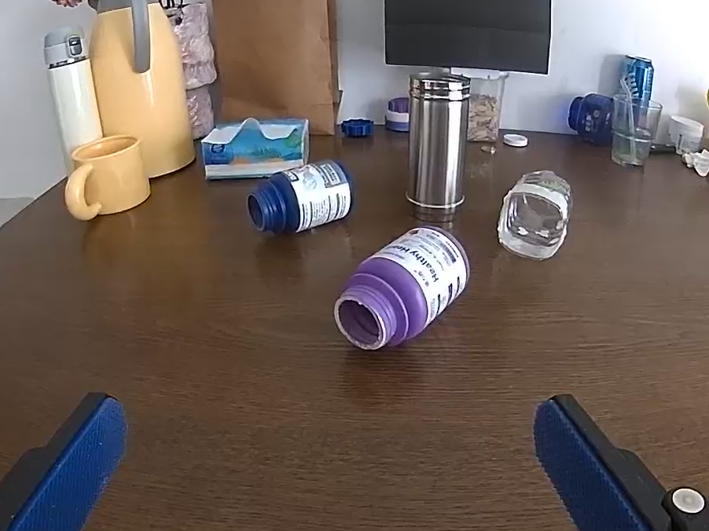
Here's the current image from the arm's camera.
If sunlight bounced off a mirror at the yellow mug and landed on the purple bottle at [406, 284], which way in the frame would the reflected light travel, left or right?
right
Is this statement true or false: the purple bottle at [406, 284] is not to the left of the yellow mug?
true
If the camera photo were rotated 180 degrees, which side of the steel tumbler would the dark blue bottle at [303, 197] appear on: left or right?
right
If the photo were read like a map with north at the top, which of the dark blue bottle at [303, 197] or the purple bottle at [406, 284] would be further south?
the purple bottle
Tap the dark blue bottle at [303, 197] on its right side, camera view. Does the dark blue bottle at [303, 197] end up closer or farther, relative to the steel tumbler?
farther
